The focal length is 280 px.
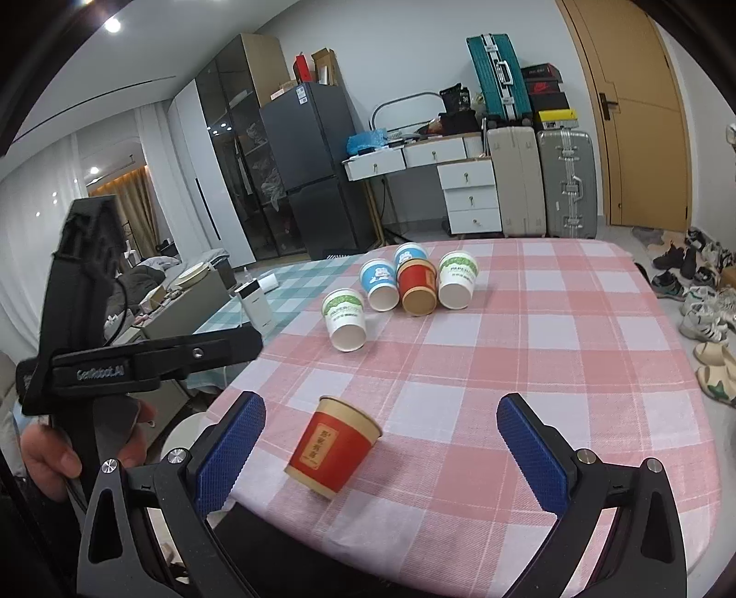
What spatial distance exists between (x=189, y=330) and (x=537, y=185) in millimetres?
2015

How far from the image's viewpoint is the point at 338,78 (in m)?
1.77

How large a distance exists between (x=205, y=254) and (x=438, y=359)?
190.3 cm

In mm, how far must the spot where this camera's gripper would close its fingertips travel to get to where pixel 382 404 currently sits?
214

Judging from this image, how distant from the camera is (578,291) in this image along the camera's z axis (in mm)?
399

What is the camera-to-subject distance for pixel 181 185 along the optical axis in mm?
2480

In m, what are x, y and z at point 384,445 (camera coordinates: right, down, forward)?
(0.005, 0.136, 0.281)

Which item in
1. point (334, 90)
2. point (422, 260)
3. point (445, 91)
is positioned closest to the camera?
point (422, 260)

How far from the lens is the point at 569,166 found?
3.981 ft

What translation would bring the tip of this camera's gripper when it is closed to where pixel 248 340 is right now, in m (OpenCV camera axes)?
(-0.073, -0.024, 0.013)

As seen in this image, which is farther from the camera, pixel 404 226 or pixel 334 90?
pixel 404 226

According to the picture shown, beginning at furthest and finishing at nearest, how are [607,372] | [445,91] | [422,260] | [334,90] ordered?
[334,90], [445,91], [422,260], [607,372]

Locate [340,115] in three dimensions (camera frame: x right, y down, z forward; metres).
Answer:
(-0.319, -1.624, 1.820)

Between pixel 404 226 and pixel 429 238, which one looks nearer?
pixel 429 238

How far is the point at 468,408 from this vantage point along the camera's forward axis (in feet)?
0.95

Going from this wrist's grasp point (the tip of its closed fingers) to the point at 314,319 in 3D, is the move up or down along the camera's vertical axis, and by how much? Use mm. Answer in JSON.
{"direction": "up", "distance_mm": 34}

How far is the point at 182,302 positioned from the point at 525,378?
1.21m

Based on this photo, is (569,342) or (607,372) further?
(569,342)

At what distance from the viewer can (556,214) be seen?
143.5 centimetres

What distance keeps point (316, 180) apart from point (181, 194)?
2.00 metres

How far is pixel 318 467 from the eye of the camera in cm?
21.7

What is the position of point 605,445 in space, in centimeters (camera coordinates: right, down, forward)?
(22.1, 12.6, 19.0)

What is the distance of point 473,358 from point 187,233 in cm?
350.2

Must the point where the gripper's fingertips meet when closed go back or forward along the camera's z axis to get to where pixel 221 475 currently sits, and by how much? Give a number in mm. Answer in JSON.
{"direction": "back", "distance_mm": 59}

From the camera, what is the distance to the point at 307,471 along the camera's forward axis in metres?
0.21

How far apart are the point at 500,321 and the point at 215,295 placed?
46.42 inches

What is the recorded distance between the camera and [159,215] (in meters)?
3.43
